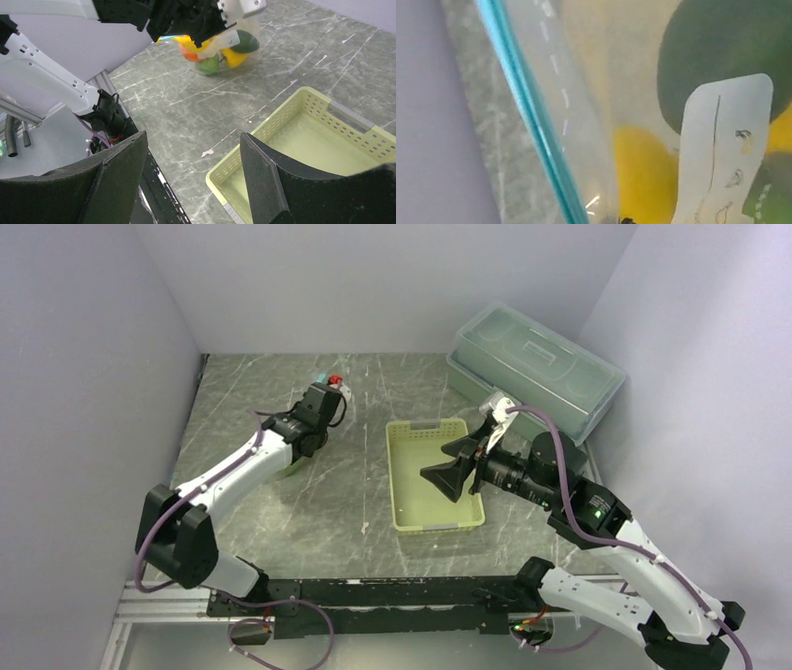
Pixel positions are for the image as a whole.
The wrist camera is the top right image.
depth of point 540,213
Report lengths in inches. 18.0 in
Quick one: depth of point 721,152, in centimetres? 16.7 cm
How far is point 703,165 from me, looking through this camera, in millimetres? 165 mm
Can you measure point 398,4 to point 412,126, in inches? 5.3 in
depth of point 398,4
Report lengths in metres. 0.553 m
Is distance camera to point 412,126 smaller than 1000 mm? Yes
